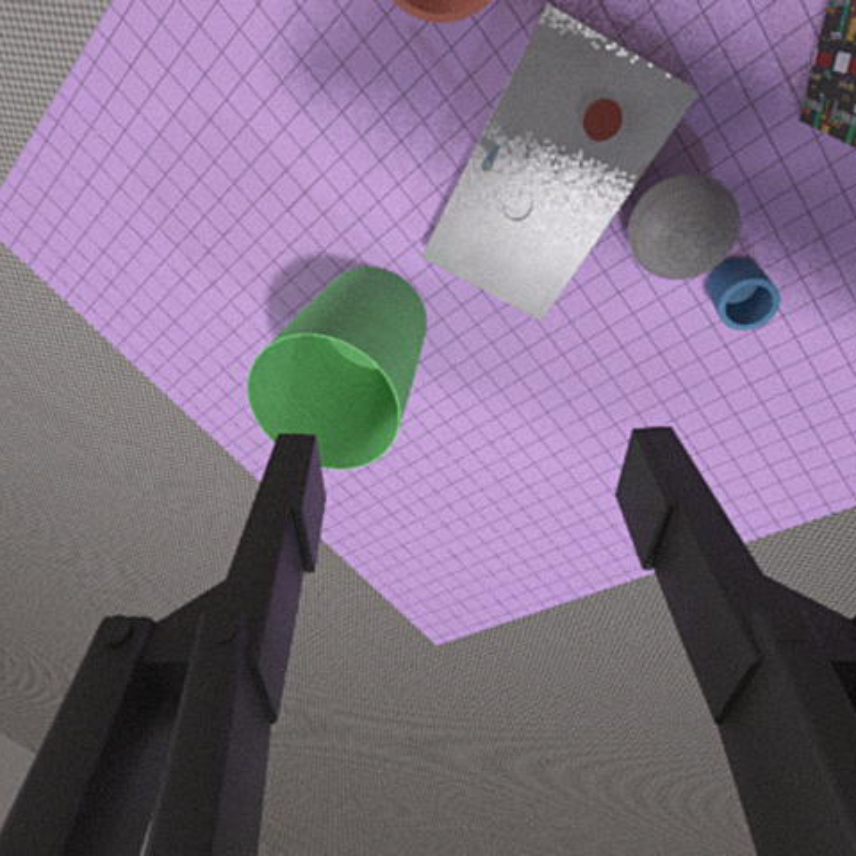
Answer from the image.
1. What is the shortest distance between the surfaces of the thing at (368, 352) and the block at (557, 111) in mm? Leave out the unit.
34
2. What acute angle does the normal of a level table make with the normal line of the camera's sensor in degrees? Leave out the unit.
36
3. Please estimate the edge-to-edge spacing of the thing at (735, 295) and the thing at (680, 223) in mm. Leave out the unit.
18
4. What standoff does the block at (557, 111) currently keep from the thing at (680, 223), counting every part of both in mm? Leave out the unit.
8
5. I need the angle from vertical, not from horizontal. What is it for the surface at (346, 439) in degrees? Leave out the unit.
3
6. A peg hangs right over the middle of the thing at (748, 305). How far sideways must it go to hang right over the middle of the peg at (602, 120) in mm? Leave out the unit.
159
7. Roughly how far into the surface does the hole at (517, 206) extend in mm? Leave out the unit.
6
